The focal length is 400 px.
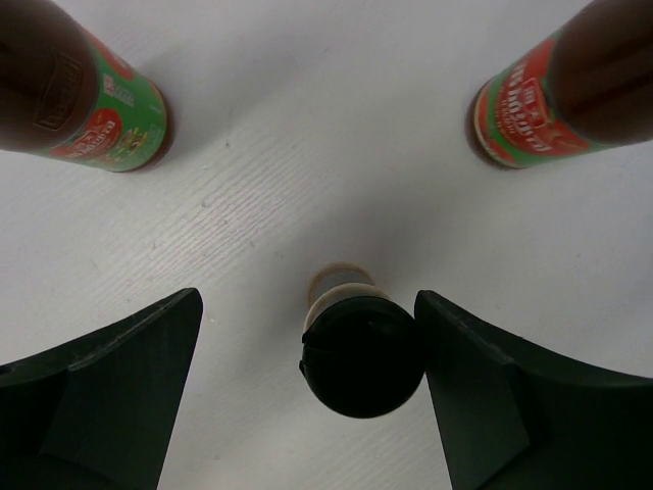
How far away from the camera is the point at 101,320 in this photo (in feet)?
0.741

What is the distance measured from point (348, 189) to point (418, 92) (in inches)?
2.60

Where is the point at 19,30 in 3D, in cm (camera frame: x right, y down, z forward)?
(-8.0, -5.9, 10.5)

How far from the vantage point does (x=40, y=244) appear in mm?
220

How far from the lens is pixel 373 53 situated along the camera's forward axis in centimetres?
21.6

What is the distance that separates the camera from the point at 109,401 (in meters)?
0.088

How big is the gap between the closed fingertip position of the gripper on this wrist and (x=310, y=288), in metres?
0.077

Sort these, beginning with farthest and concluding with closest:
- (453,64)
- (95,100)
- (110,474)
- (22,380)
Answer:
(453,64)
(95,100)
(110,474)
(22,380)

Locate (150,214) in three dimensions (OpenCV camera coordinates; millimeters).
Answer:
(-96, -20, 221)

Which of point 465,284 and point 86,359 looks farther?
point 465,284

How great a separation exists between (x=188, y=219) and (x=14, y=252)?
99 millimetres

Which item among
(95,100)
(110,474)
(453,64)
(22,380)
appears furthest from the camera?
(453,64)

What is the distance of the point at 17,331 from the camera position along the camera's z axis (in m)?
0.225

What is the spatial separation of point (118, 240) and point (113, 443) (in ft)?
0.512

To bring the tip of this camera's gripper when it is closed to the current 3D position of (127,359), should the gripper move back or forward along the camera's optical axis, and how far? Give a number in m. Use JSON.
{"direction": "back", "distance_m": 0.054}

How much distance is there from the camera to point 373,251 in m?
0.228

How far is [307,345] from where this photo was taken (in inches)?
5.07

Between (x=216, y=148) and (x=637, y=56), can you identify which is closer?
(x=637, y=56)

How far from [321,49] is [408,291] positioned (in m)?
0.143

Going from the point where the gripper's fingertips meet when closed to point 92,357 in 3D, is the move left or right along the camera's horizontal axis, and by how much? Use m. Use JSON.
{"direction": "left", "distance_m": 0.043}

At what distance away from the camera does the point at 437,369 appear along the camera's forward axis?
4.81 inches

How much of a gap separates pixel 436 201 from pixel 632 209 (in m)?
0.117

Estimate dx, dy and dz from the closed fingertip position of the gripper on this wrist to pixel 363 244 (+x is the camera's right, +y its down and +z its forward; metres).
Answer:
(0.029, -0.021, 0.078)

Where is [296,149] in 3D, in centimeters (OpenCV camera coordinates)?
(-1.4, -5.6, 22.0)

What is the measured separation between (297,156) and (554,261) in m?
0.161

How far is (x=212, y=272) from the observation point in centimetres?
22.6

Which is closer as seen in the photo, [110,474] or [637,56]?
[110,474]
